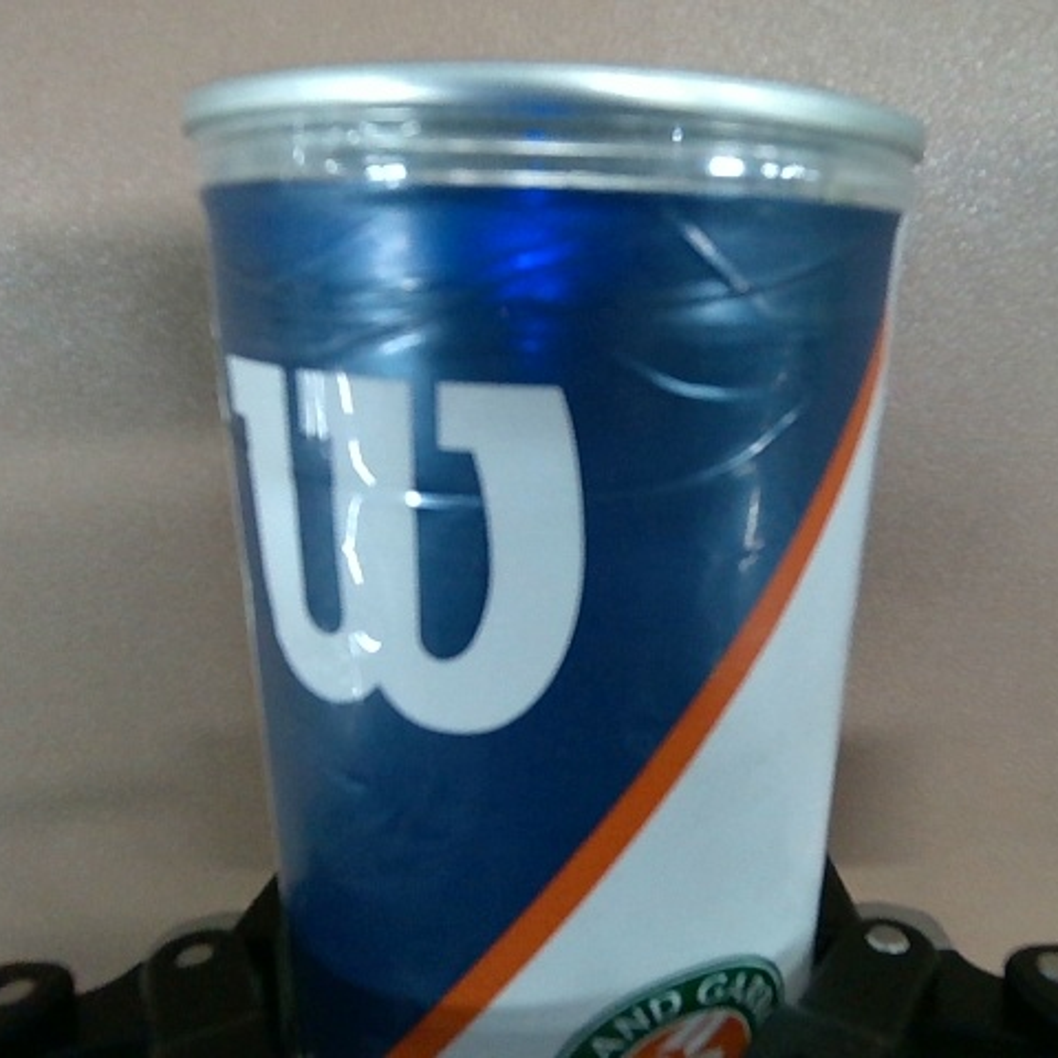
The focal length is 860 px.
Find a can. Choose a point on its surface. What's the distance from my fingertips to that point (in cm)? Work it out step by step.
Where the fingertips would meet: pixel (563, 843), depth: about 16.4 cm
Can: pixel (554, 318), depth: about 7.4 cm
Forward = object depth - fingertip depth = 7.4 - 16.4 = -9.0 cm
Right of the fingertips: about 0.5 cm
Down from the fingertips: about -7.8 cm
Distance = sqrt(forward^2 + right^2 + down^2) = sqrt((-9.0)^2 + 0.5^2 + (-7.8)^2) = 11.9 cm
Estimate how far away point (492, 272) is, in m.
0.07
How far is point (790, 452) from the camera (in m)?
0.09
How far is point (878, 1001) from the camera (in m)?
0.10
